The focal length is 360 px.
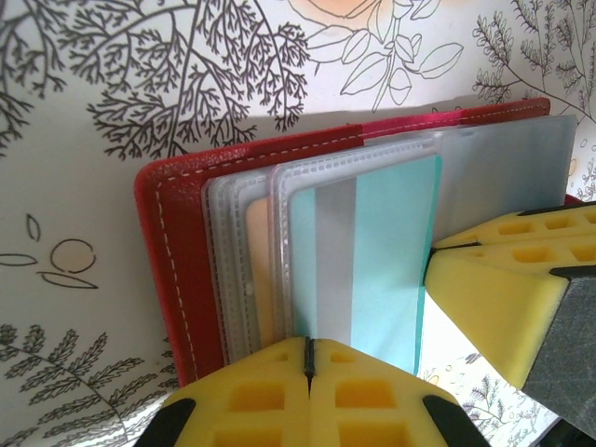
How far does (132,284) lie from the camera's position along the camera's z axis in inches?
3.05

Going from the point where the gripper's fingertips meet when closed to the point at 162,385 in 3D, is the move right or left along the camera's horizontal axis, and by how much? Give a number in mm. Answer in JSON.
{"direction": "left", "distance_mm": 36}

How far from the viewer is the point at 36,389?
7.3 centimetres

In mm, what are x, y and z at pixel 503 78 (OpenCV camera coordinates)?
(73, -53, 130)

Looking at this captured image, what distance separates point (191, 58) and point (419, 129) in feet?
0.23

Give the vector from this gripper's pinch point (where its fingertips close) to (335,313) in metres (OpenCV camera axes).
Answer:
(0.008, -0.010, 0.005)

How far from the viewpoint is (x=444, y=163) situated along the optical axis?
0.366 ft

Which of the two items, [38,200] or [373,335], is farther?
[373,335]

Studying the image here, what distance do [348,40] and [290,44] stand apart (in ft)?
0.06

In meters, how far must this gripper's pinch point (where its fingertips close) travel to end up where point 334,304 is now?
0.01

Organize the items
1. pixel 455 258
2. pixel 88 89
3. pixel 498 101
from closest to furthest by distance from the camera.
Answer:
1. pixel 88 89
2. pixel 455 258
3. pixel 498 101

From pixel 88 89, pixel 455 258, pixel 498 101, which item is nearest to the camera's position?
pixel 88 89

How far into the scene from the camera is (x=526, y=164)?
139 millimetres

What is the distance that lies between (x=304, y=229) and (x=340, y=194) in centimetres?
1.3

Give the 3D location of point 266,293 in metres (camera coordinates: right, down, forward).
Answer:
(-0.008, 0.016, 0.085)

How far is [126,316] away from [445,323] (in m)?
0.13

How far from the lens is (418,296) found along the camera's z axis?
12.4 cm

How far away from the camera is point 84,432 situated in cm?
8.1

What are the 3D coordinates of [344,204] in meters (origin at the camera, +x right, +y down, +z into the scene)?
(0.010, -0.005, 0.088)

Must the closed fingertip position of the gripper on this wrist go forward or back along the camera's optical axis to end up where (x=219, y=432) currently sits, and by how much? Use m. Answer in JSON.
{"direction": "back", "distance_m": 0.036}

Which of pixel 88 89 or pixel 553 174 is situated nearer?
pixel 88 89

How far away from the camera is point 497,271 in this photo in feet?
0.32

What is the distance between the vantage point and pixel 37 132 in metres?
0.06

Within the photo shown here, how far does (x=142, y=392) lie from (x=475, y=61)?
0.14 meters

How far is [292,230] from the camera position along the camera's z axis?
0.265ft

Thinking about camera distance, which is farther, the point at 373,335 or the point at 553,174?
the point at 553,174
